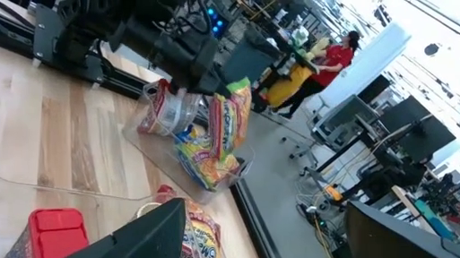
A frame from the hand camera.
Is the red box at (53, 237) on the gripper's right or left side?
left
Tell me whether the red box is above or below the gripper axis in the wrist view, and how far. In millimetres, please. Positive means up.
-106
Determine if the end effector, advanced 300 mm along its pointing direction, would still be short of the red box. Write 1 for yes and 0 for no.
0
